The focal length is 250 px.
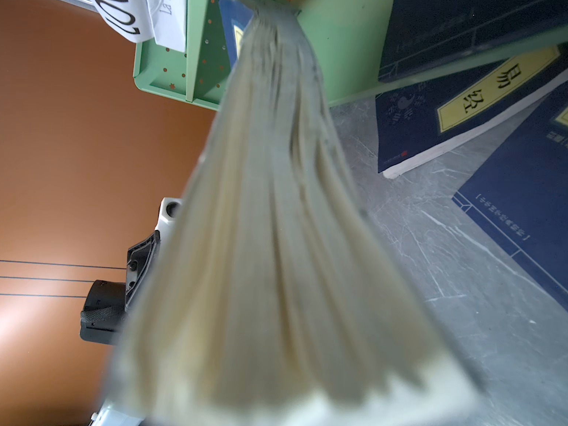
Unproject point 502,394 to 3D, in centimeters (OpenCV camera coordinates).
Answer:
(17.3, 13.6, 22.6)

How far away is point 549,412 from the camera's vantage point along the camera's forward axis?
0.203 metres

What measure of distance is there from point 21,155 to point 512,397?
2.916ft

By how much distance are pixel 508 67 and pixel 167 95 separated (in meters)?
0.427

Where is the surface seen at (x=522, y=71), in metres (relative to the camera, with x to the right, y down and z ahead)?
(0.194, -0.110, 0.227)

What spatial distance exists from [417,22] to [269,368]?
0.206 metres

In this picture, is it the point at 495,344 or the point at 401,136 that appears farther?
the point at 401,136

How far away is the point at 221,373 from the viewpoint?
0.210 feet

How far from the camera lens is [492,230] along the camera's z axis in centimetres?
23.8

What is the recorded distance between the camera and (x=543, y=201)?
0.694 feet

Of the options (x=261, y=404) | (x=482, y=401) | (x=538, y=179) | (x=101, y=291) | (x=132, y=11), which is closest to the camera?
(x=261, y=404)

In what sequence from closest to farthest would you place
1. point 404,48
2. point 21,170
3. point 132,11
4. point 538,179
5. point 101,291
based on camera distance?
point 132,11 → point 404,48 → point 538,179 → point 101,291 → point 21,170

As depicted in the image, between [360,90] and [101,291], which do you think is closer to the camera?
[360,90]

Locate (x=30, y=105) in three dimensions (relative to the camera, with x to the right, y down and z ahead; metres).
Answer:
(-0.605, -0.241, 0.515)

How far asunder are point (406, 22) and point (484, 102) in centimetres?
12.8

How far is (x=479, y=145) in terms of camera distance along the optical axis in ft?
0.864

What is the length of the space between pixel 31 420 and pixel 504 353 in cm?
92.5

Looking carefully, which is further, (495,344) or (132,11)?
(495,344)

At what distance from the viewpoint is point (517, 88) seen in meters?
0.228

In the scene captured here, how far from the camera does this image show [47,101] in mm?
529

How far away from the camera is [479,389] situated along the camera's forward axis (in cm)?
23.6

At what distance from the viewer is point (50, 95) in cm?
53.0

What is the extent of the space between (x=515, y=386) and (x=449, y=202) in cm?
15.0
